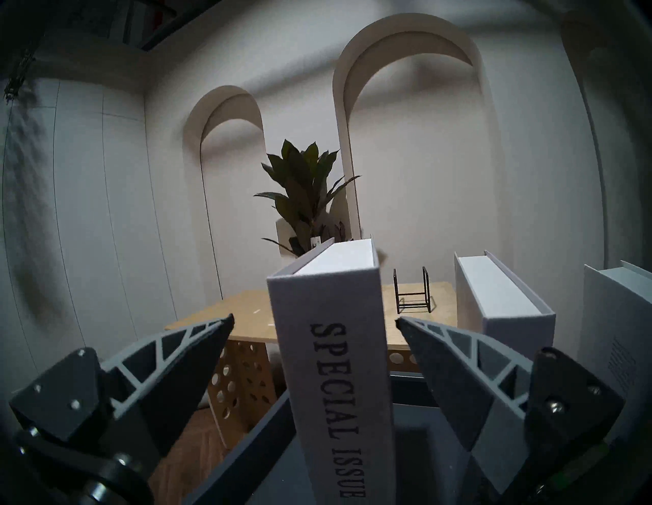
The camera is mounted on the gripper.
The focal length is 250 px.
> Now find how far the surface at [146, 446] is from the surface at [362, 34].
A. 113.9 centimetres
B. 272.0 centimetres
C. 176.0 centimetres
C
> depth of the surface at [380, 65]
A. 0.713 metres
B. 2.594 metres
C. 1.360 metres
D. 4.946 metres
C
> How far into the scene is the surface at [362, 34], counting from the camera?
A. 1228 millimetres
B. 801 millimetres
A
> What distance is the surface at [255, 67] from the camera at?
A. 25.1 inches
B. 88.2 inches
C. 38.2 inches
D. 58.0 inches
D
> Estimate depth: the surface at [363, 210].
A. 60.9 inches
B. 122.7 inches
A
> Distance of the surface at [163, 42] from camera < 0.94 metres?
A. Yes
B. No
B
